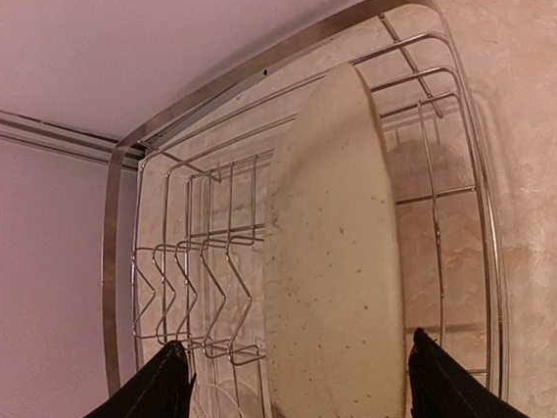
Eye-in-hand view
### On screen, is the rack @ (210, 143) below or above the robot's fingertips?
above

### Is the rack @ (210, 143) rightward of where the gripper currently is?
no

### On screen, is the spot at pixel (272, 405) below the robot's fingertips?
yes

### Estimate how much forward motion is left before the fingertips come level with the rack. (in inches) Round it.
12 inches

